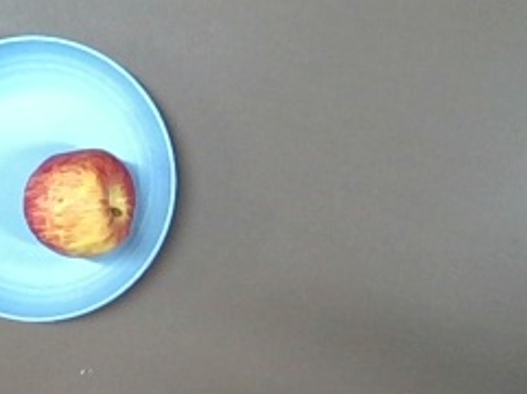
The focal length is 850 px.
Taking x to grow rightward, would the offset dx = x_object - x_centre for the apple at 82,200 be positive or negative? Format: JSON Answer: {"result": "negative"}
If the photo were flipped horizontally, which side would the apple at 82,200 be on, left or right? Format: JSON Answer: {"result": "right"}
